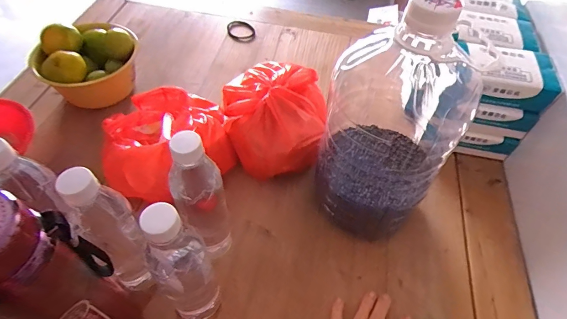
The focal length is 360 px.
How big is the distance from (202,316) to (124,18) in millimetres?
785

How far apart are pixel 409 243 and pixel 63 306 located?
0.45 meters

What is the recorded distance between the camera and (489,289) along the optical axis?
0.51m

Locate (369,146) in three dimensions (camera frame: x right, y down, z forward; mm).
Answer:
(131, -21, 554)

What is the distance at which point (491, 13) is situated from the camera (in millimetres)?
631

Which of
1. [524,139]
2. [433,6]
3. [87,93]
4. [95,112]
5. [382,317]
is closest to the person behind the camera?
[433,6]

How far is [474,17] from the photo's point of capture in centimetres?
61.7

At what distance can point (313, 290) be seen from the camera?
1.679ft

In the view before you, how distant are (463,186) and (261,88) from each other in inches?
15.04

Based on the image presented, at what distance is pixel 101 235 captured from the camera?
1.428ft

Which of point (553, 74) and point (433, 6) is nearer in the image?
point (433, 6)

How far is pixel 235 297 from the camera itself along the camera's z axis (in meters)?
0.50

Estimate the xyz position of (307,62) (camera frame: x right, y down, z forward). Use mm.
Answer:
(54, -220, 823)

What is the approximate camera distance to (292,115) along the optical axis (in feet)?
1.89

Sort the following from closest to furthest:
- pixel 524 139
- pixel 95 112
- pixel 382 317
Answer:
pixel 382 317 → pixel 524 139 → pixel 95 112

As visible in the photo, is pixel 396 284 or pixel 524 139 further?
pixel 524 139

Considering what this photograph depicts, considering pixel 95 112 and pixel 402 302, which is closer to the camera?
pixel 402 302

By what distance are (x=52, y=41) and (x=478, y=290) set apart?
0.86 meters

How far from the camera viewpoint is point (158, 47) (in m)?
0.83

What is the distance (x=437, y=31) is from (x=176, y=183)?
310 millimetres

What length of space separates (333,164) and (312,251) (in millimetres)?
136

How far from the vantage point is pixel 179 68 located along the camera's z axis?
0.84m

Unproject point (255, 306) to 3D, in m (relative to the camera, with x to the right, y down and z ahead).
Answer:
(-0.038, 0.203, 0.498)
